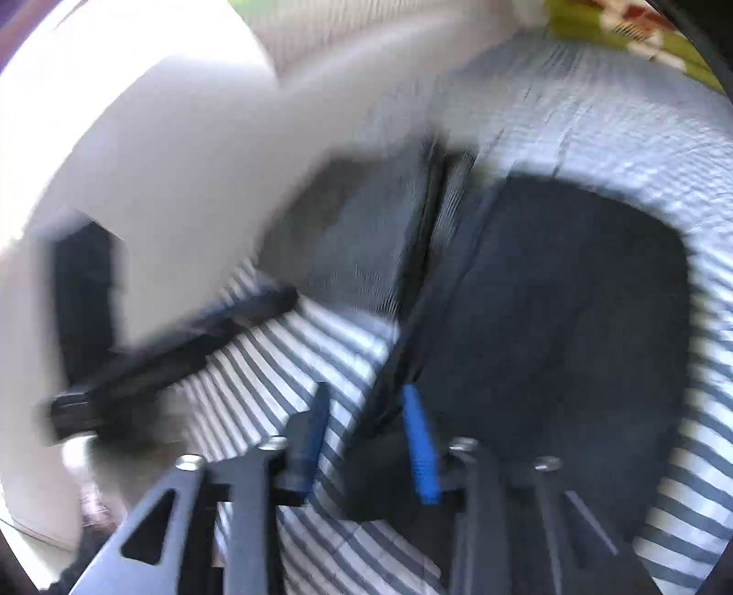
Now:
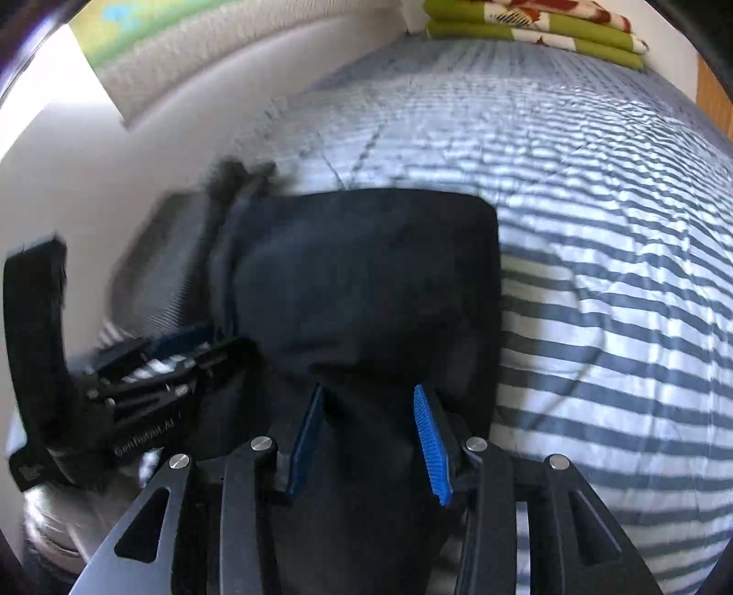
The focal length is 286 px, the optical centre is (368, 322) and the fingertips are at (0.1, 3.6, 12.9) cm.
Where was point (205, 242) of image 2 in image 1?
[429, 207]
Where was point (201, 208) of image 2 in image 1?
[408, 174]
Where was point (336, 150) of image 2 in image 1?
[534, 146]
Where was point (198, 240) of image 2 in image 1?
[419, 205]
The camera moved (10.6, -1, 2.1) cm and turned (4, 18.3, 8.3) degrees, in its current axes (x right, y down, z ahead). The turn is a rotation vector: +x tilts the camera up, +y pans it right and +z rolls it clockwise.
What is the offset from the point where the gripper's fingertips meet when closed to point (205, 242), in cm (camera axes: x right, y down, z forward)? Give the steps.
Match in image 1: (429, 207)
Lens distortion: too large to triangulate
Depth ~ 21.7 cm
Right of the camera ~ -14.4 cm
Down from the camera ~ -7.1 cm
From the fingertips = (right, down, depth) - fingertips = (-14.4, -7.1, 21.7) - (0.1, 3.6, 12.9) = (-14.5, -10.7, 8.8) cm
Between the fingers? no
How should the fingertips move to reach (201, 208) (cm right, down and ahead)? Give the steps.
Match in image 1: (408, 174)
Lens distortion: too large to triangulate
Depth ~ 23.5 cm
Right of the camera ~ -16.8 cm
Down from the camera ~ -11.4 cm
From the fingertips = (right, down, depth) - fingertips = (-16.8, -11.4, 23.5) - (0.1, 3.6, 12.9) = (-16.9, -15.0, 10.6) cm
Between the fingers? no
